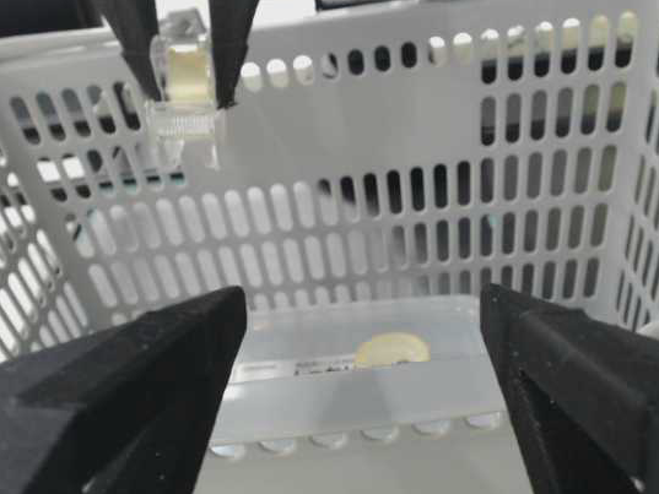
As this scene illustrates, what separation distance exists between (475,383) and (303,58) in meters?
0.257

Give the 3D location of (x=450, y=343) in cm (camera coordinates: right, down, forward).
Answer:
(6.6, 5.3, 43.3)

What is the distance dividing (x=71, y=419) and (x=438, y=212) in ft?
1.303

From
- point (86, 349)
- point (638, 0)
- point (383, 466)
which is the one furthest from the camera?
point (638, 0)

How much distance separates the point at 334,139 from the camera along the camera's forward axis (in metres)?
0.451

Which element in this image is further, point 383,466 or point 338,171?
point 338,171

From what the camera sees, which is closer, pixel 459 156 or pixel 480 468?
pixel 480 468

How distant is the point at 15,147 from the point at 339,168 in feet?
0.598

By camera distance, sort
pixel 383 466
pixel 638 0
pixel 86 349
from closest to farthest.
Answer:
1. pixel 86 349
2. pixel 383 466
3. pixel 638 0

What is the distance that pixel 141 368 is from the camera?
103 millimetres

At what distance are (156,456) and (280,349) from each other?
0.339m

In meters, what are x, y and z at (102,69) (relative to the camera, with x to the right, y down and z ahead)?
(-0.119, -0.094, 0.426)

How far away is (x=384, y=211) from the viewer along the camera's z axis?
0.469 m

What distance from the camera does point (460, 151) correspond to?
1.495ft

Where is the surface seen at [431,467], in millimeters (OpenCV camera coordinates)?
(33, 71, 254)

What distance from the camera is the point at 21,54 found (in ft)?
1.413

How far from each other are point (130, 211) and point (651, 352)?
410 millimetres

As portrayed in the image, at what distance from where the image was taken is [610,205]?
469mm

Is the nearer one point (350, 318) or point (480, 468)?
point (480, 468)

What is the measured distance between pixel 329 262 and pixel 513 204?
11.5 cm

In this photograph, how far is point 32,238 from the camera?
0.466 m

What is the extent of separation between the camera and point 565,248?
48.0 centimetres

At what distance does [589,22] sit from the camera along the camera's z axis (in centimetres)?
41.8
